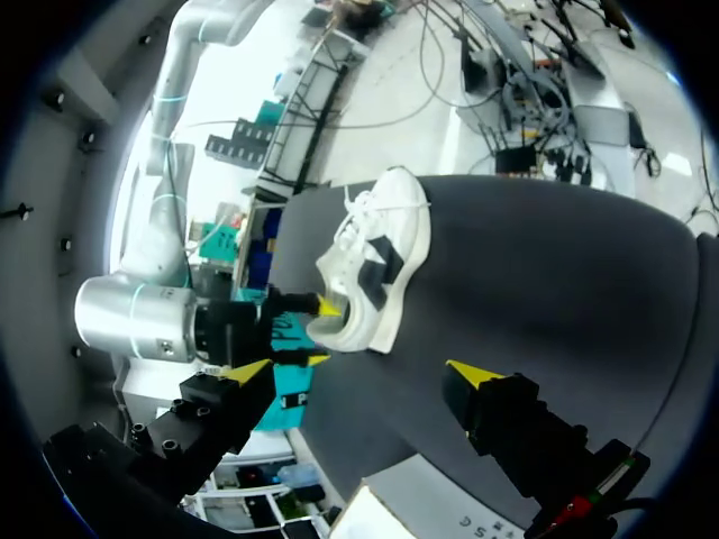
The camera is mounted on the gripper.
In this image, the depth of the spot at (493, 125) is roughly 741 mm.
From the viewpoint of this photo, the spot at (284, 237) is 921 mm away.
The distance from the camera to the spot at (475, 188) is 269 mm.
